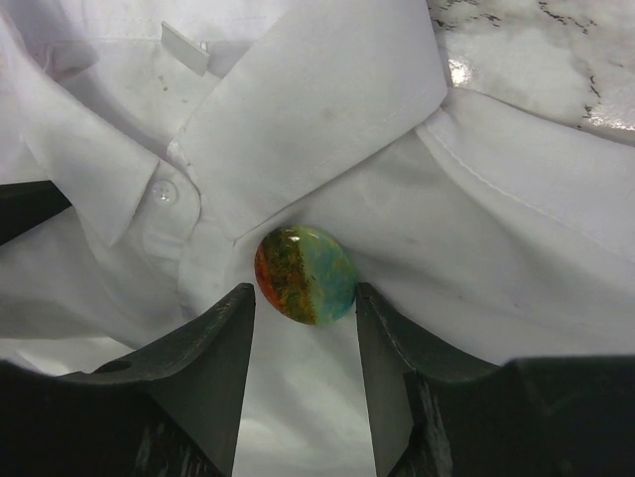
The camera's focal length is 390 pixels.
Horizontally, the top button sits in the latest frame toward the left.
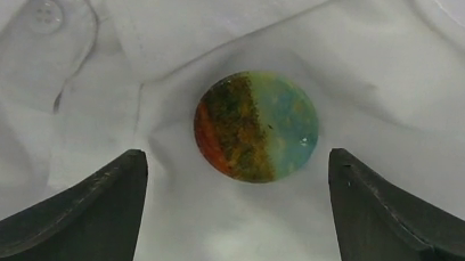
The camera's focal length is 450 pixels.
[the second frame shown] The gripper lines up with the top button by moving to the left.
